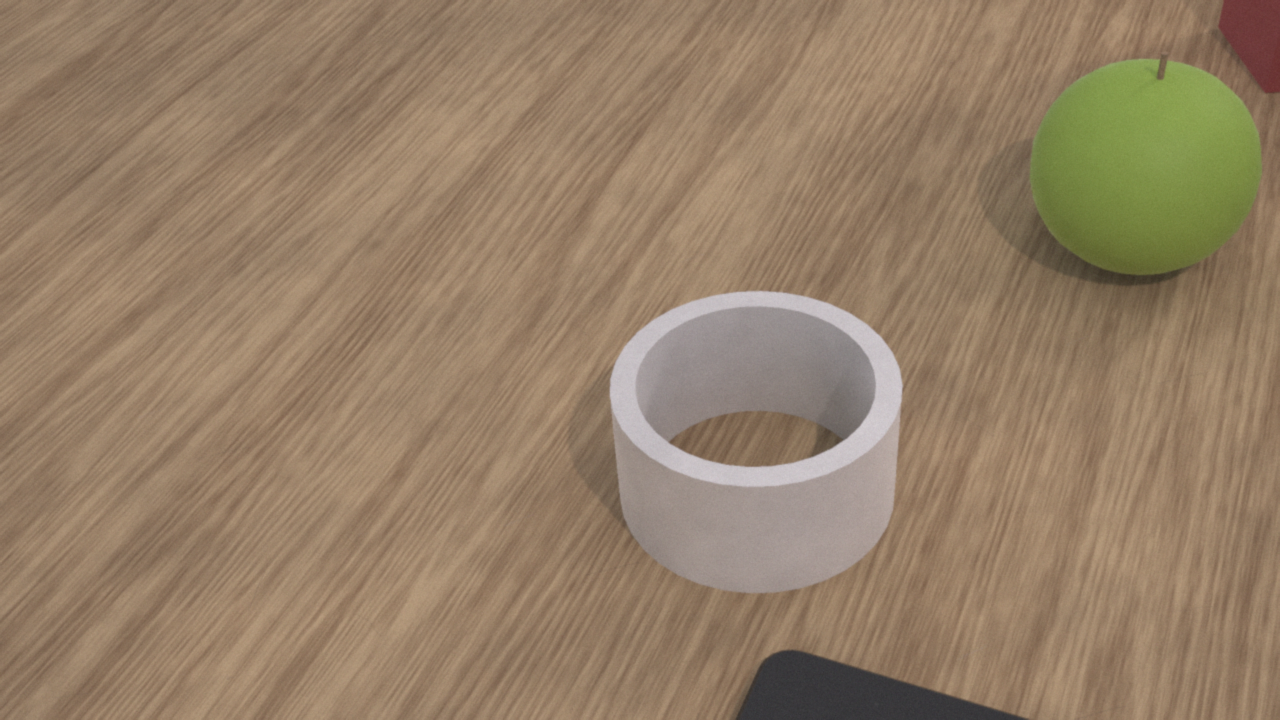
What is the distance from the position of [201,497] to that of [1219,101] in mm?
387

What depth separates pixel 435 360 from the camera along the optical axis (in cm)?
56.0

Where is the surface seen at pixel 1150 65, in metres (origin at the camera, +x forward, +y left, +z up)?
(0.545, -0.188, 0.109)

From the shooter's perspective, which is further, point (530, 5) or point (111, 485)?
point (530, 5)

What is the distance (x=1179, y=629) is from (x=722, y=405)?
0.17 m

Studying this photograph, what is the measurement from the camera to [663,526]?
0.46m

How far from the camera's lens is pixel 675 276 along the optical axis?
0.59 m

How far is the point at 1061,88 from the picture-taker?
0.68 m

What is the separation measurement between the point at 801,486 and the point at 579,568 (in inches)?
3.33

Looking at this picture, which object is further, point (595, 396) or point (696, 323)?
point (595, 396)

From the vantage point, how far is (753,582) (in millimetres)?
462

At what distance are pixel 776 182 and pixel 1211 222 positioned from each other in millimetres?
182

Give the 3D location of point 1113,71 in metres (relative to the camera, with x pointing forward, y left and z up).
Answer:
(0.546, -0.175, 0.106)

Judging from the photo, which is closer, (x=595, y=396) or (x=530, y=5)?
(x=595, y=396)

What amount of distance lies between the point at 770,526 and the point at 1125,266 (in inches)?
7.69

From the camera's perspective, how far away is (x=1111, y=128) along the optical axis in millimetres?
528

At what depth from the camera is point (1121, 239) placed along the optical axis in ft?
1.76

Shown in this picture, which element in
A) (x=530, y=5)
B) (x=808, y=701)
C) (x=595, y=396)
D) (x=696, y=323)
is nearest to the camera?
(x=808, y=701)

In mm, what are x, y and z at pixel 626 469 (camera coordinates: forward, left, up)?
(467, 4, -35)

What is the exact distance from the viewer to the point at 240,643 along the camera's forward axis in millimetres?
463

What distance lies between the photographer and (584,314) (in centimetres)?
57.6

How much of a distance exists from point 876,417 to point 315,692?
7.46 inches

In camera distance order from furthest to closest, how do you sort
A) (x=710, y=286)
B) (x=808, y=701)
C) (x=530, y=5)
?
(x=530, y=5)
(x=710, y=286)
(x=808, y=701)
